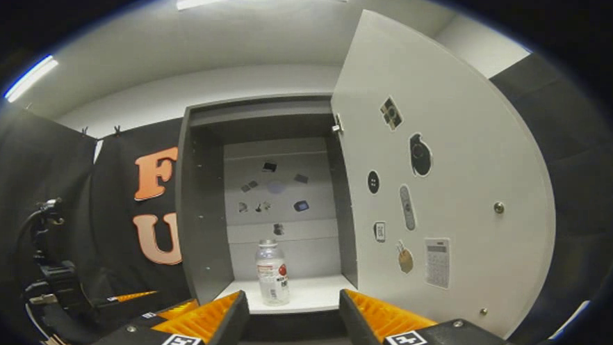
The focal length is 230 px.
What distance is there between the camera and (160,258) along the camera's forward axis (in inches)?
28.93

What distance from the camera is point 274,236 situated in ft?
2.21

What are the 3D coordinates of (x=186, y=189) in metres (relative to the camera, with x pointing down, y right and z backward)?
(0.033, -0.258, -0.428)

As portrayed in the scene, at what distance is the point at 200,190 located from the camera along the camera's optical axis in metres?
0.51

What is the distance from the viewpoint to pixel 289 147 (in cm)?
78.0

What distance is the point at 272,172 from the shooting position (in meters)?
0.74

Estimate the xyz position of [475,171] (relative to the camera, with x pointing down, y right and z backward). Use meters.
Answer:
(-0.007, 0.114, -0.118)

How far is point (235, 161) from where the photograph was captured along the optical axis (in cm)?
74.6

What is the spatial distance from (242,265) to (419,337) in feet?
2.25

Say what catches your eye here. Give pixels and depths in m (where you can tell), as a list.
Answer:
- bottle [272,273]
- small knob [498,208]
- cabinet [206,218]: 0.518 m
- door [455,182]: 0.140 m

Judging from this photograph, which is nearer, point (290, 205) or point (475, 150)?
point (475, 150)

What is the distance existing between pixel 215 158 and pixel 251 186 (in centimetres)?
16.3

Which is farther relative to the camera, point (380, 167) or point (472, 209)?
point (380, 167)

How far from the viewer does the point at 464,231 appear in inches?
4.94

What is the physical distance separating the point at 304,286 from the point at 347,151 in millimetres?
430

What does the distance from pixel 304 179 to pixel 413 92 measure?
1.907 ft

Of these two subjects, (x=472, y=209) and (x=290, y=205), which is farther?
(x=290, y=205)

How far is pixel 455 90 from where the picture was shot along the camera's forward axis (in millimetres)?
126
